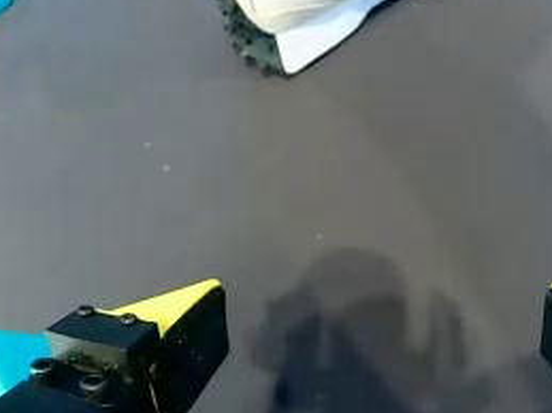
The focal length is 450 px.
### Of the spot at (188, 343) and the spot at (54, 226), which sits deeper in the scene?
spot at (54, 226)

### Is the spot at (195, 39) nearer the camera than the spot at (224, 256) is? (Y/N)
N

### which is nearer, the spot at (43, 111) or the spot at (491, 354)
spot at (491, 354)

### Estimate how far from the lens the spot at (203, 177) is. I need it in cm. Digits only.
33.4

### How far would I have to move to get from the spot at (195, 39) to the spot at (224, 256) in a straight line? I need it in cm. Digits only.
18.8

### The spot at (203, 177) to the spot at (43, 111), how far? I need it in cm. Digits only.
18.8

